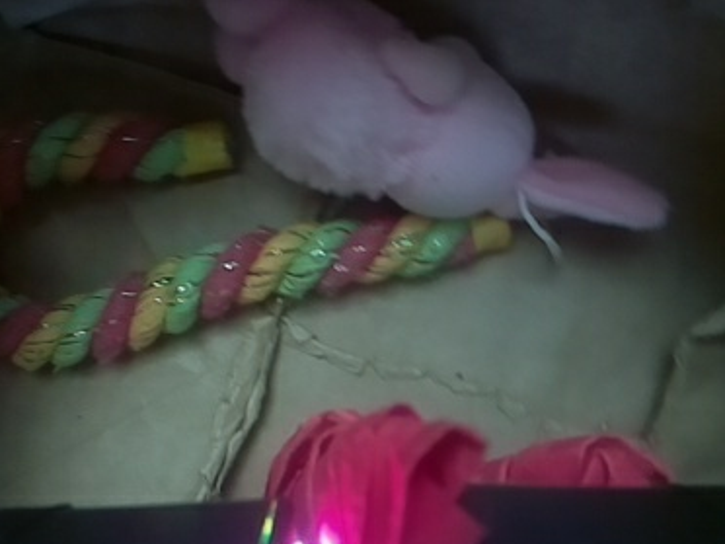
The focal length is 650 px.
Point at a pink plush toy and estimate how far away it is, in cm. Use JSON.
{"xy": [359, 108], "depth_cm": 12.5}
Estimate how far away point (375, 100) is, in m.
0.125
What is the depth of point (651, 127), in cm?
16.0
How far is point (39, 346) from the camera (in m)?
0.164
